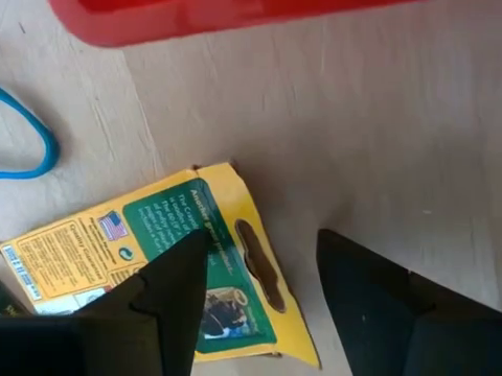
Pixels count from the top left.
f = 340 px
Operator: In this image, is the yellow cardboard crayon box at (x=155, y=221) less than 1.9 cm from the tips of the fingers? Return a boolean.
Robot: False
